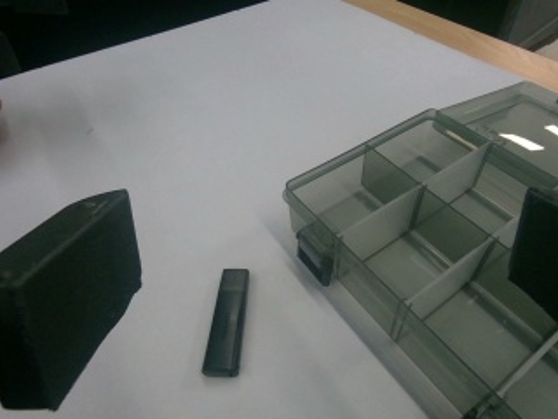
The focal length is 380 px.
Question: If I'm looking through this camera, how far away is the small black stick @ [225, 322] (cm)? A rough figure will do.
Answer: About 20 cm.

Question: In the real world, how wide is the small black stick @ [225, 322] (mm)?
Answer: roughly 16 mm

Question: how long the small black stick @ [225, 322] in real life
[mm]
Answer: I'd say 59 mm.

